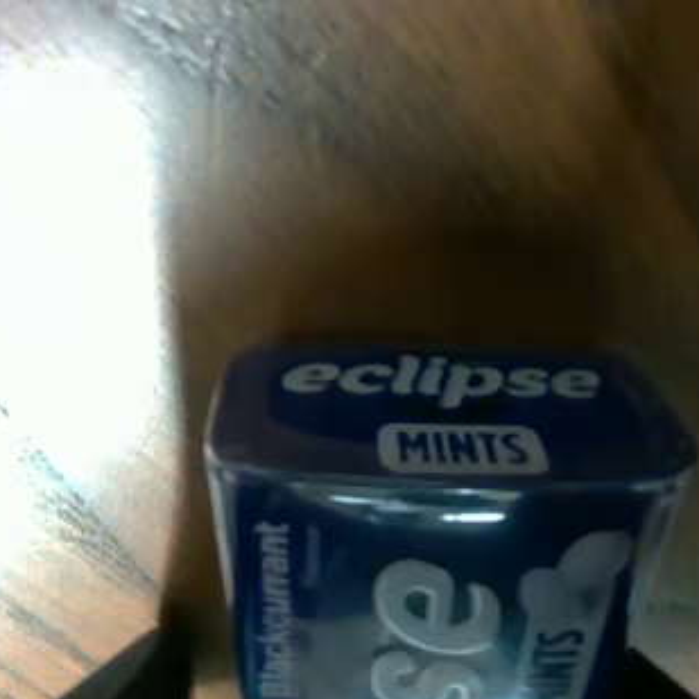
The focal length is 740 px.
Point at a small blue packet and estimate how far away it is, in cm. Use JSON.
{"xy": [449, 482], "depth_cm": 5.7}
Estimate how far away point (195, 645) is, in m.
0.095
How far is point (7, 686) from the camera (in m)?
0.098
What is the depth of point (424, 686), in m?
0.068
